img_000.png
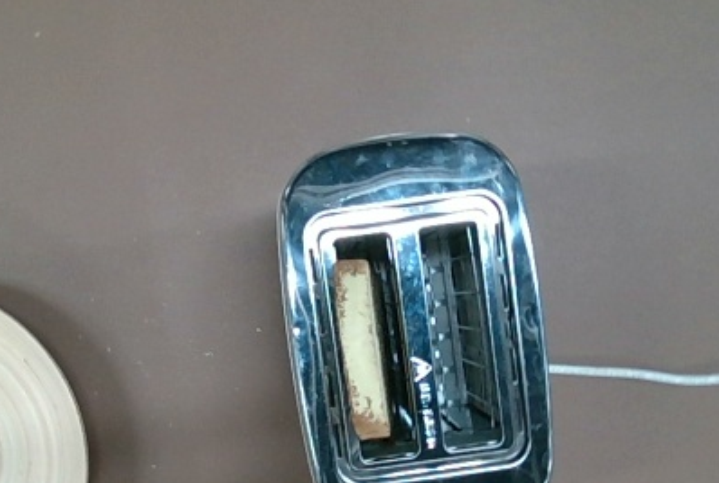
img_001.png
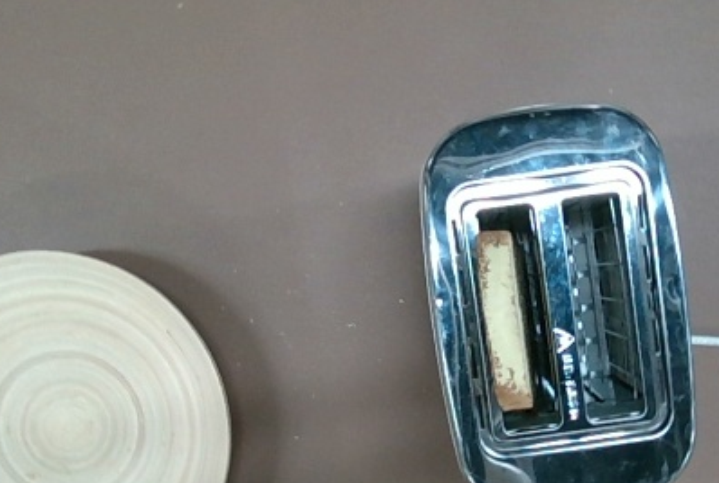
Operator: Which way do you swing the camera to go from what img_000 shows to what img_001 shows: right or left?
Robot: left
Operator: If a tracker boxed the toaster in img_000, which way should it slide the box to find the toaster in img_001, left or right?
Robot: right
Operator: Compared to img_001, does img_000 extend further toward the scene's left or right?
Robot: right
